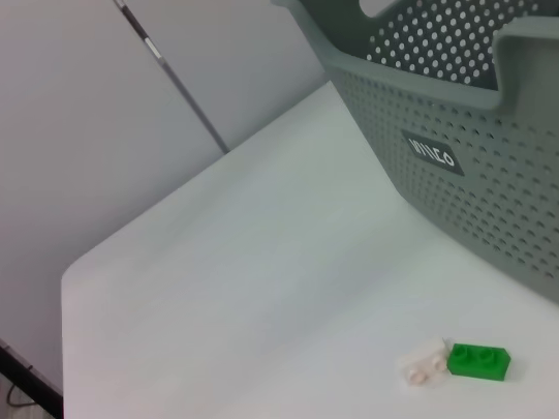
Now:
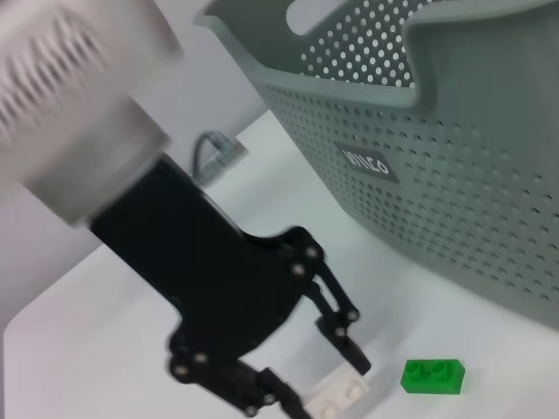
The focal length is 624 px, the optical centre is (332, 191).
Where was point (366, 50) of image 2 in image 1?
[434, 35]
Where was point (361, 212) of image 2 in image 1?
[417, 197]
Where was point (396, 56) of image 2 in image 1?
[463, 43]
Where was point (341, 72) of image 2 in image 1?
[407, 56]
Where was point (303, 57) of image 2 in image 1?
[371, 39]
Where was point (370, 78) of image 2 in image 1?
[435, 63]
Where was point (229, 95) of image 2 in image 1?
[289, 67]
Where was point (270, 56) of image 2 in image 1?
[340, 37]
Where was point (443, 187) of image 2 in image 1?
[509, 185]
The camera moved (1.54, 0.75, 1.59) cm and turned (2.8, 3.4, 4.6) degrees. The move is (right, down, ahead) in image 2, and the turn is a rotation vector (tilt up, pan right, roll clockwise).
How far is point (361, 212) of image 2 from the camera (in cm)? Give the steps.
Match in image 1: (417, 197)
Lens distortion: small
With the camera's turn undone = (417, 197) rotated by (-2.8, -3.4, -4.6) degrees = (381, 222)
Parallax in x = 381 − 361 = 20 px
Pixels from centre = 381 − 332 = 49 px
Depth = (focal length × move right − pixels from centre × move ahead) / parallax = (624 × 1.54 − 49 × 1.59) / 20 = (960.96 − 77.91) / 20 = 883.05 / 20 = 44.2 cm
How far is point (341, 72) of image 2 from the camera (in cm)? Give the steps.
Match in image 1: (407, 56)
Lens distortion: small
With the camera's turn undone = (407, 56) rotated by (-2.8, -3.4, -4.6) degrees = (359, 84)
Parallax in x = 359 − 341 = 18 px
Pixels from centre = 359 − 332 = 27 px
Depth = (focal length × move right − pixels from centre × move ahead) / parallax = (624 × 1.54 − 27 × 1.59) / 18 = (960.96 − 42.93) / 18 = 918.03 / 18 = 51.0 cm
